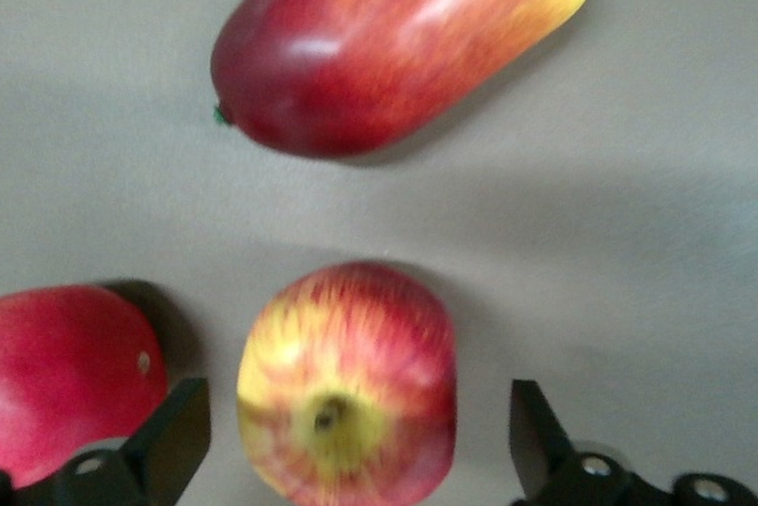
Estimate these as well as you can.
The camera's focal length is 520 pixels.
Filling the blank in 'the apple at [346, 390] is to the ___ of the plain red fruit at [50, 375]', which word makes it true, right or left?
=> right
If the camera image is displayed rotated a half-turn, which side, right or left, would the plain red fruit at [50, 375] be on relative to the apple at [346, 390]?
=> right
